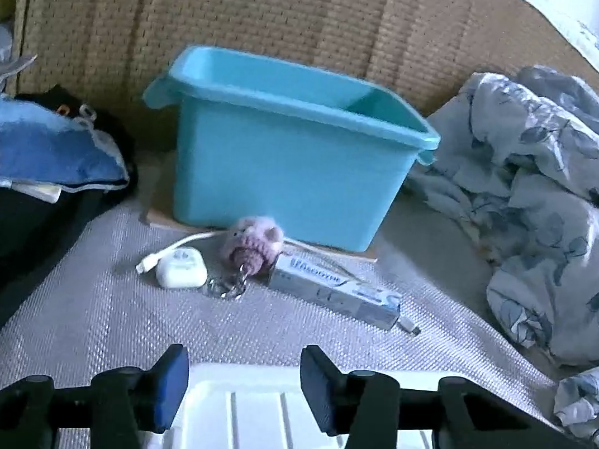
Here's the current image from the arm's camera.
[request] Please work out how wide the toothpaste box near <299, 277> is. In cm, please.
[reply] 3.2cm
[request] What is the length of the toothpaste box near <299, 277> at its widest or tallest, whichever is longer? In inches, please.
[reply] 4.8in
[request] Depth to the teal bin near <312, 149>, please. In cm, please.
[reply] 36.5cm
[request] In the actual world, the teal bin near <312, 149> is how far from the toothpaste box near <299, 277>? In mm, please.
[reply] 115mm
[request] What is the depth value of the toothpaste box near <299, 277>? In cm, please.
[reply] 36.1cm
